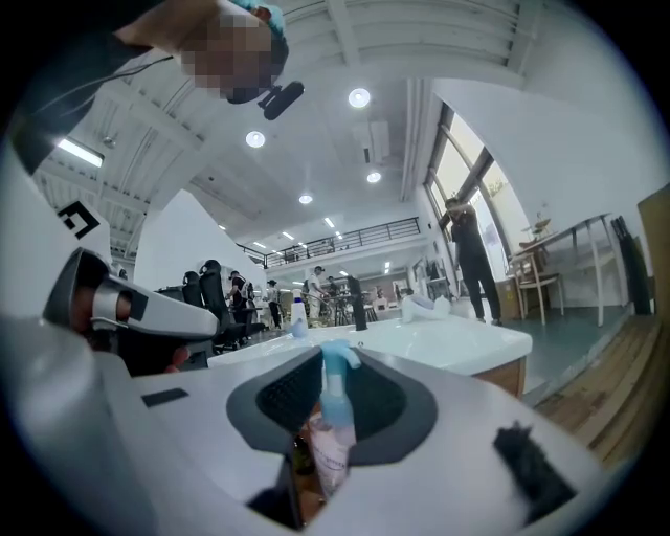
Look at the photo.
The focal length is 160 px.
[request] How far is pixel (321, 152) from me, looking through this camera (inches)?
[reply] The camera is 181.4 inches from pixel (321, 152).
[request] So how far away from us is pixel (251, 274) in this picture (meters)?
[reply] Roughly 4.842 meters from the viewpoint.
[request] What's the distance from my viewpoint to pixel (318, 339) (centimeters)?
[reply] About 49.4 centimeters.
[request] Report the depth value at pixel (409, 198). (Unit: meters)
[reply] 6.334 meters.
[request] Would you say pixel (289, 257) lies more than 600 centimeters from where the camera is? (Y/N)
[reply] Y
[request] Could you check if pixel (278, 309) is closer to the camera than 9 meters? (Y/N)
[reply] Y
